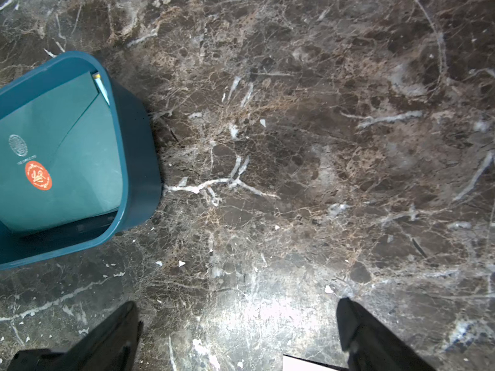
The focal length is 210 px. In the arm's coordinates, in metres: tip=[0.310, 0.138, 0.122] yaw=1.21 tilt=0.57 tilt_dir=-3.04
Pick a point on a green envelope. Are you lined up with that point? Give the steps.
Green envelope: pixel (54, 139)
Spot straight below the gripper: (270, 251)
Offset right in the image ≈ -0.193 m
Offset up in the image ≈ 0.097 m
Image right, in the arm's axes = (cos(yaw), sin(yaw)) = (cos(1.21), sin(1.21)) = (0.353, 0.936)
Image up, in the arm's axes = (-sin(yaw), cos(yaw)) = (-0.936, 0.353)
Move = offset right × image right + offset up × image up = -0.193 × (0.353, 0.936) + 0.097 × (-0.936, 0.353) = (-0.159, -0.146) m
Target = tip + move = (0.310, 0.138) + (-0.159, -0.146) = (0.151, -0.008) m
Distance to move = √((-0.159)² + (-0.146)²) = 0.216 m
Lined up (within 0.02 m)? 0.216 ≥ 0.02, so no
